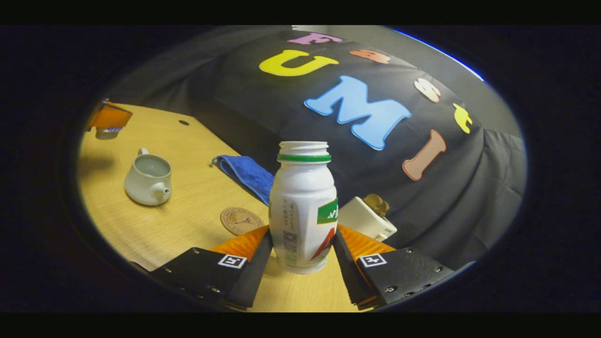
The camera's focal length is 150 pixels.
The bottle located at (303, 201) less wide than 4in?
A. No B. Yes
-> B.
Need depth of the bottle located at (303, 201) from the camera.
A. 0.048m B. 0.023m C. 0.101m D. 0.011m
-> C.
